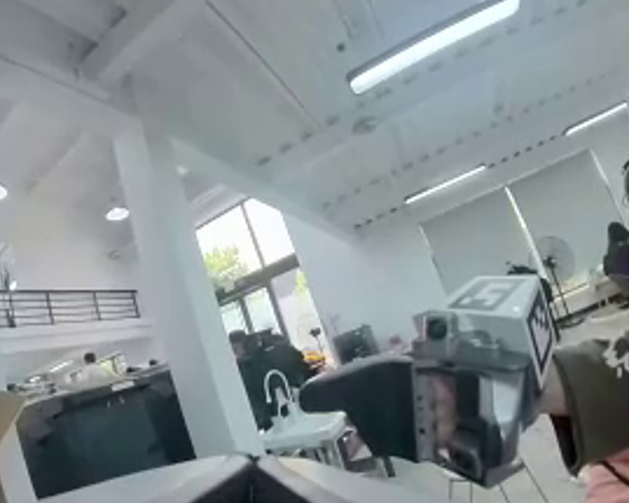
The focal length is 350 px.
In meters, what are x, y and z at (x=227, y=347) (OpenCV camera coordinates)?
(-0.407, 0.460, 1.606)

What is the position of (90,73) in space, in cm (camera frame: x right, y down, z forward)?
(-108.1, -93.2, 146.6)

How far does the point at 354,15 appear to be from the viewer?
2.014 m

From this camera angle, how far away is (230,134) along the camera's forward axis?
2673mm

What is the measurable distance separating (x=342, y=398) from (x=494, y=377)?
11.5 centimetres

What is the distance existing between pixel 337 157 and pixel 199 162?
1.758m

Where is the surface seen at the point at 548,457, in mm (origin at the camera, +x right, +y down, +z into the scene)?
(1381, 1115, 1699)

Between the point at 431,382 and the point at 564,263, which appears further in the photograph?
the point at 564,263

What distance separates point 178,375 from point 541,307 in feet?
5.039

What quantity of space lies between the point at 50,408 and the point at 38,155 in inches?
94.77

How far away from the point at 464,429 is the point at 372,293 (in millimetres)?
4912

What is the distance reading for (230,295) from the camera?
4643mm

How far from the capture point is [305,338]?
4845mm

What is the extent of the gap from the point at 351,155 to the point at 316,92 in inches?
48.67

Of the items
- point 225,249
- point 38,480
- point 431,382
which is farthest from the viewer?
point 225,249

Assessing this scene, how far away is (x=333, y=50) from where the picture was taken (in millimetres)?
2233

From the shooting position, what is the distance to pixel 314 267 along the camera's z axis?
17.211ft

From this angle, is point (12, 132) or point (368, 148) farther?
point (368, 148)

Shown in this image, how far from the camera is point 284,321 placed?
4885mm

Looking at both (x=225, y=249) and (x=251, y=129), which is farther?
(x=225, y=249)

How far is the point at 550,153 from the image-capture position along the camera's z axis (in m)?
4.654

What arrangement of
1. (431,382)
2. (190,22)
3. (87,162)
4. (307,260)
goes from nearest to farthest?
(431,382) → (190,22) → (87,162) → (307,260)

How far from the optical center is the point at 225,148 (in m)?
2.686
